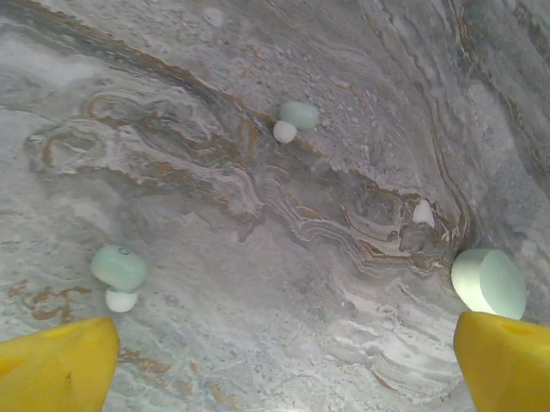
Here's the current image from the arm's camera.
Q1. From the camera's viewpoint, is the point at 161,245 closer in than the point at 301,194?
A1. Yes

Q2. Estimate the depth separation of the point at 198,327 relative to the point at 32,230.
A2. 2.7 centimetres more distance.

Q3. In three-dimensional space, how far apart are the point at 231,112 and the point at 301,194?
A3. I get 5.8 centimetres.

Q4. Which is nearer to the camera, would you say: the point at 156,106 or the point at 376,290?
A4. the point at 156,106

